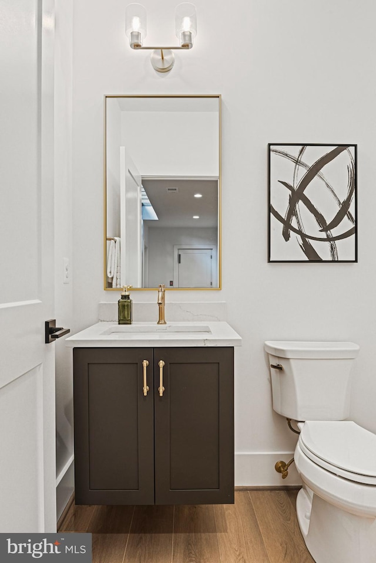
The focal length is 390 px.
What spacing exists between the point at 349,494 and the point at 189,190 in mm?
1500

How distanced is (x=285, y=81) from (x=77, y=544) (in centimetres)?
216

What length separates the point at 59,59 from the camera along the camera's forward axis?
184cm

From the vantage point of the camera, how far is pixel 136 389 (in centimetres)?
150

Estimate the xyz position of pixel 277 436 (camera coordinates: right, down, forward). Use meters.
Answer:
(0.47, 0.82, 2.06)

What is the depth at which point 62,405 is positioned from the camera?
187cm

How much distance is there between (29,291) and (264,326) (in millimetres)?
1340

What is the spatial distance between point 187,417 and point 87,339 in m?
0.49

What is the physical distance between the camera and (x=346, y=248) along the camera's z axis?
2039 millimetres

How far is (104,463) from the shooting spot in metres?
1.50

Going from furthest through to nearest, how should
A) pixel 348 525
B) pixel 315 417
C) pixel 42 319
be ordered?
pixel 315 417 > pixel 348 525 > pixel 42 319

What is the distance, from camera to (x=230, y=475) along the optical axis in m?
1.51

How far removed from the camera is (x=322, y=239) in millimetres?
2039

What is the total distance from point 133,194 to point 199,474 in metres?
1.35

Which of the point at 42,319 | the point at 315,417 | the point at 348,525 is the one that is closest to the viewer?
the point at 42,319

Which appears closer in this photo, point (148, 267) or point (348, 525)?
point (348, 525)

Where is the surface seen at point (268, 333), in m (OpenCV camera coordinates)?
(0.43, 0.27, 2.07)

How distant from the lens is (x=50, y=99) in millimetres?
1187

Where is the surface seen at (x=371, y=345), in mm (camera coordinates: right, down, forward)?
(970, 340, 2072)

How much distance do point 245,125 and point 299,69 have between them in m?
0.40

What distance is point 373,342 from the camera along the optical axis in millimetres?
2074

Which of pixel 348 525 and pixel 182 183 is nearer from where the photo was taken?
pixel 348 525

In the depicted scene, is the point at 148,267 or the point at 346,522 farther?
the point at 148,267
